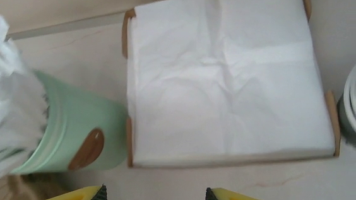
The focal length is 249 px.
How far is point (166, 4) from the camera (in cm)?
31.2
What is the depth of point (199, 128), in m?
0.27
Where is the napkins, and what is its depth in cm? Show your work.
Position in the image: (223, 66)
Opposite edges: (126, 81), (316, 62)
Apparent size = √((316 − 126)² + (81 − 62)²) = 191 px
True size ≈ 21.2 cm
Depth = focal length × true size / apparent size = 249 × 21.2 / 191 = 27.6 cm
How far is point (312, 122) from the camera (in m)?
0.23
